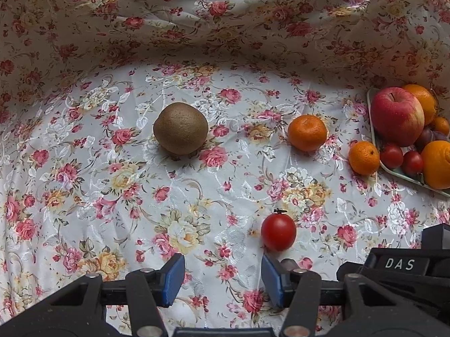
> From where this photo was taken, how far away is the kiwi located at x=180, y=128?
22.3 cm
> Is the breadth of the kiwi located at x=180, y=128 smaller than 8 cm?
Yes
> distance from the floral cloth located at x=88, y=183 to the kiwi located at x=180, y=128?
11.7 cm
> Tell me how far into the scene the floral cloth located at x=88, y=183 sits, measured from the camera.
23.9 cm
